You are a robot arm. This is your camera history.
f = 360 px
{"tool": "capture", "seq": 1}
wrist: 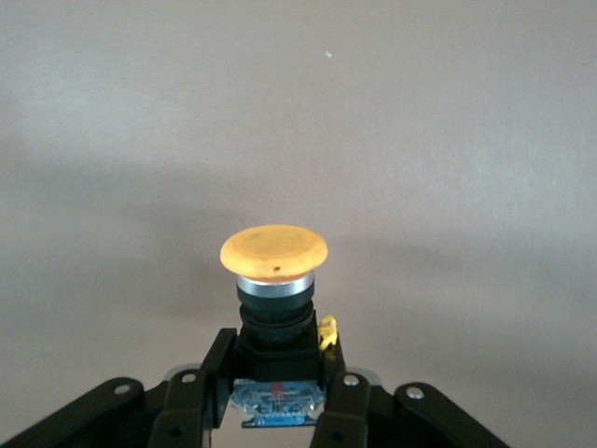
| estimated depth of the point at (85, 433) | 9 cm |
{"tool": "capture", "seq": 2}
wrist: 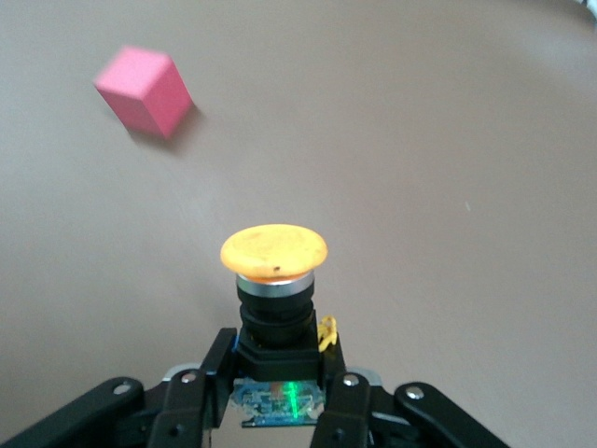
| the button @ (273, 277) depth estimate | 12 cm |
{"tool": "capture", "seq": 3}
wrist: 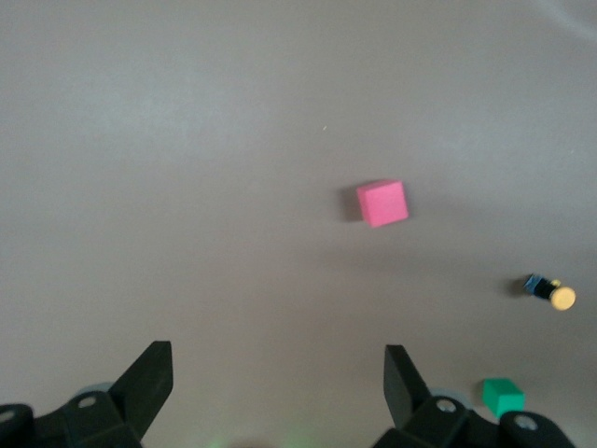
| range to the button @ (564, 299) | 59 cm |
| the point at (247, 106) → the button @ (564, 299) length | 61 cm |
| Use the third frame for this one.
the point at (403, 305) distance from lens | 67 cm |
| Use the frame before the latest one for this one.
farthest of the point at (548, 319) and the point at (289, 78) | the point at (289, 78) |
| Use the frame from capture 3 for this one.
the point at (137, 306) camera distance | 64 cm |
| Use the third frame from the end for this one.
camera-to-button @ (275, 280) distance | 12 cm |
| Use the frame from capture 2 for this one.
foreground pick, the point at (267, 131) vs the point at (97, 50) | the point at (267, 131) |
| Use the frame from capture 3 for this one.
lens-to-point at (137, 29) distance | 55 cm |
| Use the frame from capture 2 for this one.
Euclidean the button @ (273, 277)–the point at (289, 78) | 36 cm |
